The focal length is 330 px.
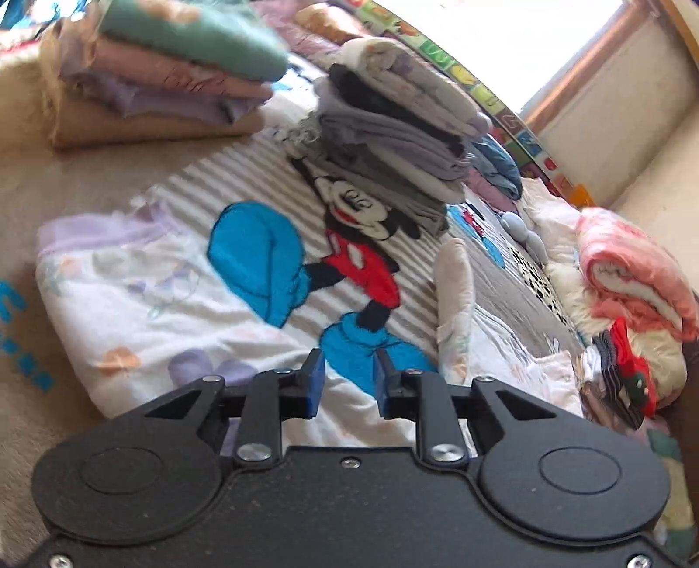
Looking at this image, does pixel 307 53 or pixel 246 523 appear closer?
pixel 246 523

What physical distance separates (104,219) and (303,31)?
1.240 metres

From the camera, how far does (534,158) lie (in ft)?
4.889

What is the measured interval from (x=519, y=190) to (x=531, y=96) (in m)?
0.763

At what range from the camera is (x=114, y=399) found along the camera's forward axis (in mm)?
97

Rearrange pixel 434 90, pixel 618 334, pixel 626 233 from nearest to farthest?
pixel 434 90
pixel 618 334
pixel 626 233

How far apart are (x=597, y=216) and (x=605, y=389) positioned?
0.843 meters

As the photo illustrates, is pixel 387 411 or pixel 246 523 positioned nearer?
pixel 246 523

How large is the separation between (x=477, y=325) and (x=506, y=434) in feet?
1.017

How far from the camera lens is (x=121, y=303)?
11.8 centimetres

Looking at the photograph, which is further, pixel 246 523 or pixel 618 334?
pixel 618 334

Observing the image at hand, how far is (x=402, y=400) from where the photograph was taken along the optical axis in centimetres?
9.8

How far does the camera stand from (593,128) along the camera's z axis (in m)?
1.330

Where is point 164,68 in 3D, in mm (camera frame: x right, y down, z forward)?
(-147, -167, 183)

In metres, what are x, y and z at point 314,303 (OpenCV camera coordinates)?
(-0.026, 0.016, 0.228)

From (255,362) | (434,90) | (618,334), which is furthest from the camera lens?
(618,334)

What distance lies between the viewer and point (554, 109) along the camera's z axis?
4.380 feet

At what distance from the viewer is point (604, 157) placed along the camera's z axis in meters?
1.408

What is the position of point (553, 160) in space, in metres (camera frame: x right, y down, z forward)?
(1.124, -0.673, 1.472)

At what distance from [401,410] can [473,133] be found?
1.537ft

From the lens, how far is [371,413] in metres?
0.170

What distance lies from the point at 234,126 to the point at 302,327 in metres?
0.225

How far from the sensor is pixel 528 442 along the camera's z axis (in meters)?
0.057
